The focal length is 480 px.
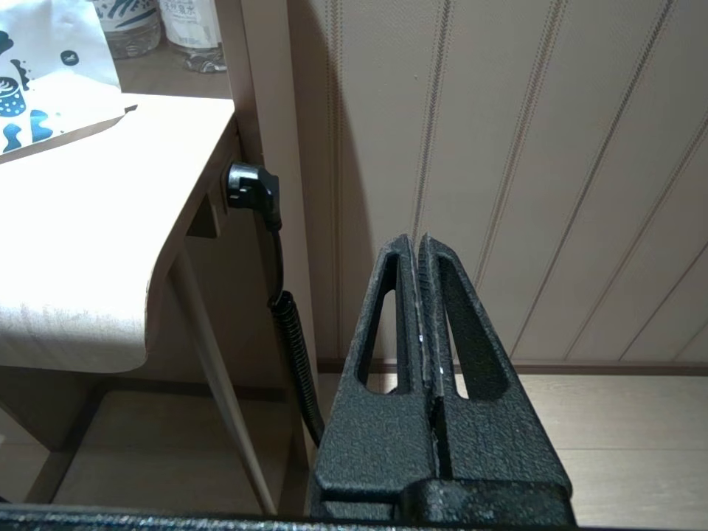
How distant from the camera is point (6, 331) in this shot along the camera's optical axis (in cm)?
26.3

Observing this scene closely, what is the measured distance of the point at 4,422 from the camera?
107.2cm

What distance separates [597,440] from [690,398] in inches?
10.88

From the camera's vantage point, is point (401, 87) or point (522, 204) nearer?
point (401, 87)

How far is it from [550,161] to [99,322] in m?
0.62

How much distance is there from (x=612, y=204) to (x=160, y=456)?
1.02 m

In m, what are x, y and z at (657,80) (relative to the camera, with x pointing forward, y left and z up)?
(0.578, -0.381, 0.232)

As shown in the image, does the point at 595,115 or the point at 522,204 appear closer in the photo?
the point at 595,115

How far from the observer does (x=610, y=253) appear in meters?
0.82

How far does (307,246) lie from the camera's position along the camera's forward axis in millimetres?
824

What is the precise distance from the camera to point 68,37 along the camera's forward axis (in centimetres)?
36.0

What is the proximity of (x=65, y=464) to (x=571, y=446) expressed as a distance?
1082 millimetres

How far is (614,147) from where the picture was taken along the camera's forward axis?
0.65 metres

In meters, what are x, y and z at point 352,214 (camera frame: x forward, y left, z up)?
(0.764, 0.001, 0.082)

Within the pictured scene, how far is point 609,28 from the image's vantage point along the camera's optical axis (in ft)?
1.75

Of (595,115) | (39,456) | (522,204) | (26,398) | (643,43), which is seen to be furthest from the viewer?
(39,456)

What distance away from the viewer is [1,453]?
3.393ft

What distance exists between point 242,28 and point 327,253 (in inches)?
19.92

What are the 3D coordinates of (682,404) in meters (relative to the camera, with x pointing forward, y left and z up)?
(1.086, -0.777, -0.328)

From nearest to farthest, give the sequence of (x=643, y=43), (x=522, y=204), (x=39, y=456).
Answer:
(x=643, y=43)
(x=522, y=204)
(x=39, y=456)

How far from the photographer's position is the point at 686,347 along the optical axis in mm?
1049

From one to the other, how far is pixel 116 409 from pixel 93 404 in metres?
0.06

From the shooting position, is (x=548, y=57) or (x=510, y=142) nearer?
(x=548, y=57)
